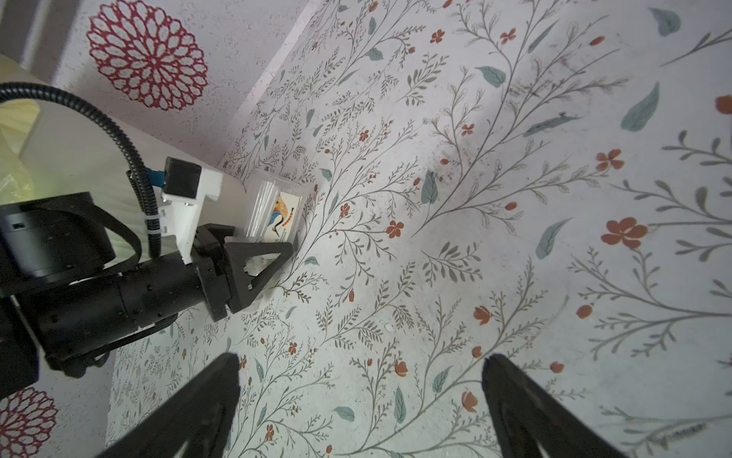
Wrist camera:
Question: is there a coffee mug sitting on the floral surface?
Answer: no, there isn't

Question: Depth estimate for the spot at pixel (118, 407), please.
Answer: 23.2 inches.

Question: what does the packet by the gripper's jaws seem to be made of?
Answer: clear plastic, by the look of it

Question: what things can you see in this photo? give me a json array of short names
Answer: ["black robot arm with a gripper", "floral tablecloth", "small clear packet with a colorful print", "red lacy round mats", "black ribbed cable", "pale container"]

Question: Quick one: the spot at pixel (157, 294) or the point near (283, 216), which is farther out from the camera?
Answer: The point near (283, 216).

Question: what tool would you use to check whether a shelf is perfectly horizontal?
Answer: a spirit level

